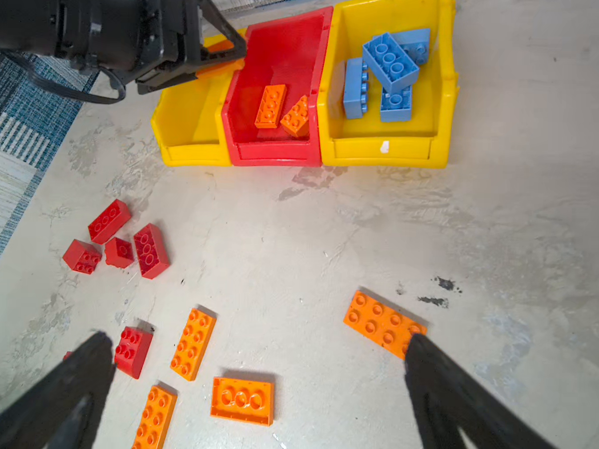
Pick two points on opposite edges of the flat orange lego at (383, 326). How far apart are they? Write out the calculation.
Actual span ≈ 3.2 cm
Opposite edges: (375, 342), (393, 309)
Apparent span = √((393 - 375)² + (342 - 309)²) = 38 px
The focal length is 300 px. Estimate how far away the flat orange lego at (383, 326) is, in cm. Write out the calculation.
Distance from the camera = focal length × actual span / apparent span = 300 × 3.2 / 38 = 25.3 cm
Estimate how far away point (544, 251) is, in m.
0.250
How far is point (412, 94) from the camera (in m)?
0.329
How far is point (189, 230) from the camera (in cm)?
41.9
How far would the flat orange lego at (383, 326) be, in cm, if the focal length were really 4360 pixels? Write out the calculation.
Distance from the camera = focal length × actual span / apparent span = 4360 × 3.2 / 38 = 367.2 cm
